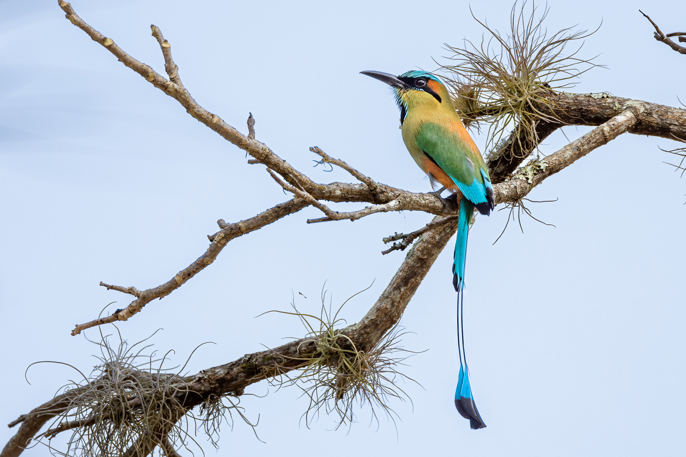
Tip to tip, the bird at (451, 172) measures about thirty-two centimetres.
